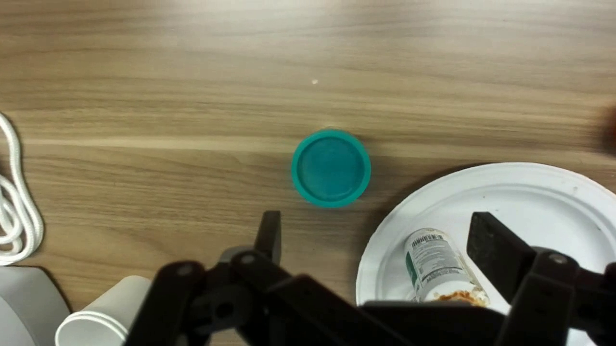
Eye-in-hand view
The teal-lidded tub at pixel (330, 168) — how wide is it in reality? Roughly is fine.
50 mm
